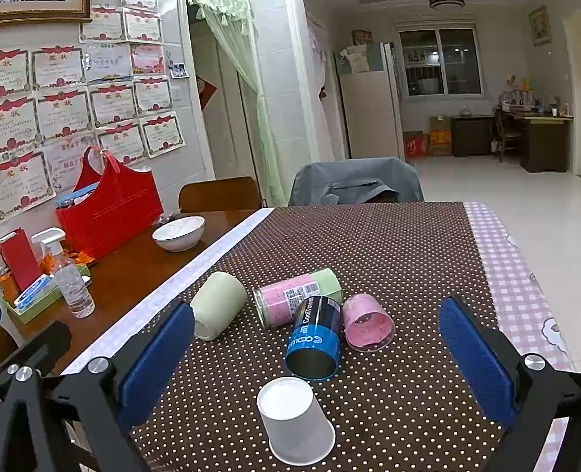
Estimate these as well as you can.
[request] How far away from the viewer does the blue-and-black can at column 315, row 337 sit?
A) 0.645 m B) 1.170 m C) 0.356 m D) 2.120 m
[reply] C
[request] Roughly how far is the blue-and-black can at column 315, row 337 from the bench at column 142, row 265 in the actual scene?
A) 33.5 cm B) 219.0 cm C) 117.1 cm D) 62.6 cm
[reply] D
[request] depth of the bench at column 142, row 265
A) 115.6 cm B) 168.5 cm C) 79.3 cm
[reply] C
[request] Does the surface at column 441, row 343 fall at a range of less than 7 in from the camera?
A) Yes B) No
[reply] B
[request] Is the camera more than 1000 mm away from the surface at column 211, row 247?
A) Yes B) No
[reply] B
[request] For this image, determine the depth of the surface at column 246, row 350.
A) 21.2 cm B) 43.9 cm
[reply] B
